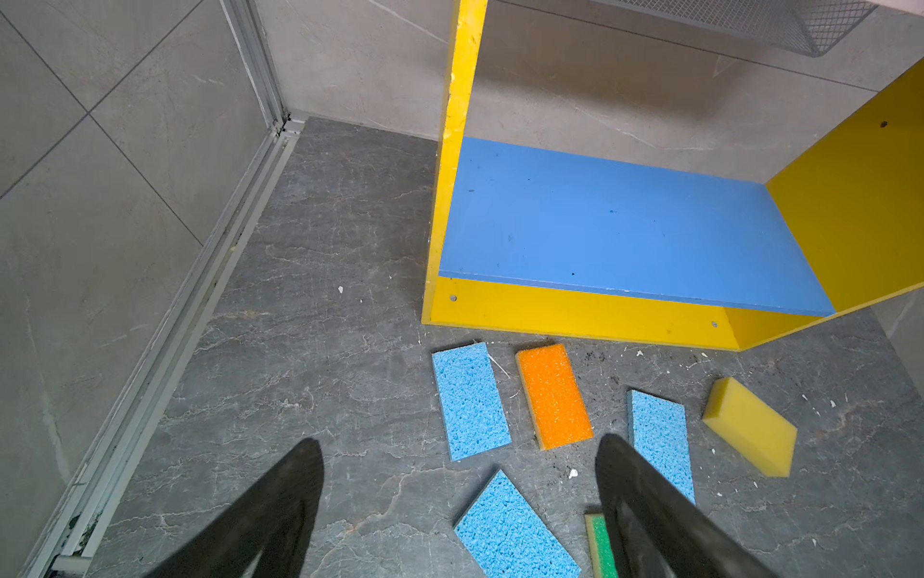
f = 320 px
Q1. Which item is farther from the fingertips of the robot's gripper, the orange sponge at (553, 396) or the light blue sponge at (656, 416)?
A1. light blue sponge

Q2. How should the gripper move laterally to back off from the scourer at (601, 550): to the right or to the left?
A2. left

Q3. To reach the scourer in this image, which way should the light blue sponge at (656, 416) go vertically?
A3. down

